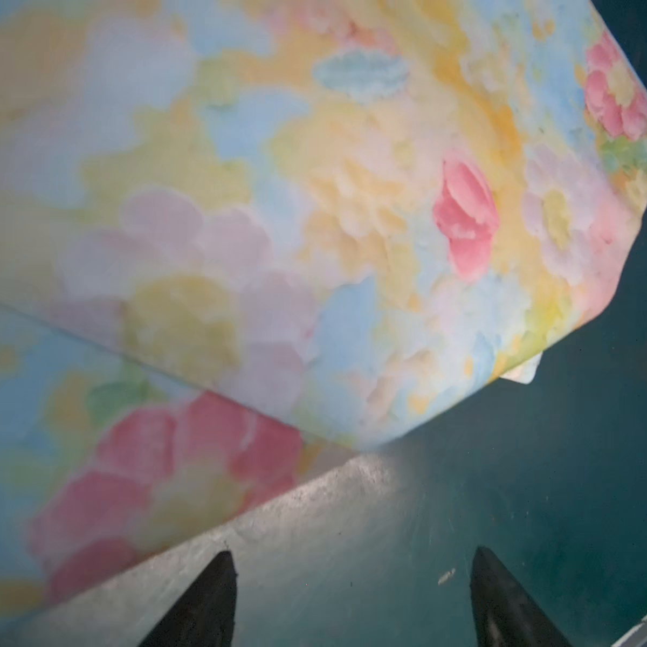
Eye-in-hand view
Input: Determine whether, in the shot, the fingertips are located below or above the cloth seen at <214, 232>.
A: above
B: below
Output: B: below
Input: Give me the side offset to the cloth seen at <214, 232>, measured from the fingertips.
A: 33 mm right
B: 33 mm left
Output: B: 33 mm left
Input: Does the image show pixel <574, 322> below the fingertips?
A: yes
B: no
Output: B: no
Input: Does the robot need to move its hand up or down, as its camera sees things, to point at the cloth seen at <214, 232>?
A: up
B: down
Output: A: up
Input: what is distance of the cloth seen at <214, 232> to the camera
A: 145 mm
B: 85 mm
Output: B: 85 mm
